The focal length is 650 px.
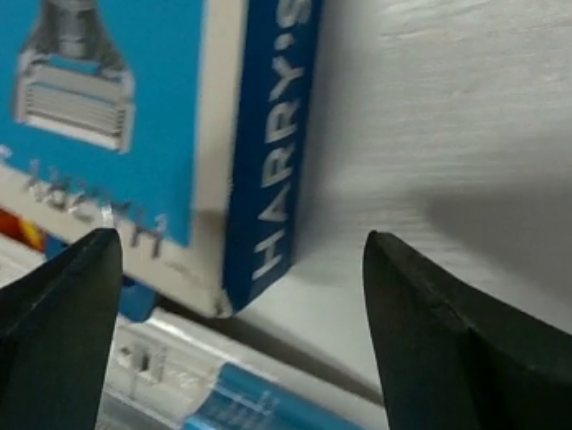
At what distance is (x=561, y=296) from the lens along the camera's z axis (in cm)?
15.0

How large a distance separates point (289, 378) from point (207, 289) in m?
0.045

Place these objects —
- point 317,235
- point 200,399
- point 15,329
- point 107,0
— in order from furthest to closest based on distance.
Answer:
point 200,399 → point 317,235 → point 107,0 → point 15,329

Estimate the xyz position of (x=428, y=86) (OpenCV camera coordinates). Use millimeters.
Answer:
(33, -30, 151)

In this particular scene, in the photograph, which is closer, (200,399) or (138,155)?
(138,155)

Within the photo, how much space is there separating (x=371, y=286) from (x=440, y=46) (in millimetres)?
56

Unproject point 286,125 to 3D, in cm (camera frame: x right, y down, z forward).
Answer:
(0.0, -2.2, 15.8)

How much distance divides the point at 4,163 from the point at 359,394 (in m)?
0.129

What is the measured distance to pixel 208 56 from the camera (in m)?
0.144

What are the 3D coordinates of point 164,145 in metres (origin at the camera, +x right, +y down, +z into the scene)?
(-0.030, -0.017, 0.160)

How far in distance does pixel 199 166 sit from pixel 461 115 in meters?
0.062

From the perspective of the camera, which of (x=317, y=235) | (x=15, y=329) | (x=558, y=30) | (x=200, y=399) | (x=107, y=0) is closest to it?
(x=15, y=329)

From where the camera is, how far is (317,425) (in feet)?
0.611

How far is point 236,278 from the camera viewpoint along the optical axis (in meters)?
0.165

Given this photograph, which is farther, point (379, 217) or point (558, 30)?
point (379, 217)

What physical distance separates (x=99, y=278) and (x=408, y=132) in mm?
80

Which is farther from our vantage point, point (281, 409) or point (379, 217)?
point (281, 409)

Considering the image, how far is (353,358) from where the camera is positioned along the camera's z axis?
0.188 metres

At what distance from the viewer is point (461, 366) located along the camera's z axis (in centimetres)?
8.2

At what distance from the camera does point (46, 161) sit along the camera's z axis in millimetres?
187

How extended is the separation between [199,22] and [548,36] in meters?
0.075

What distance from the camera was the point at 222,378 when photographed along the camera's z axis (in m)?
0.198

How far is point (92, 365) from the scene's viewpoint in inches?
4.94
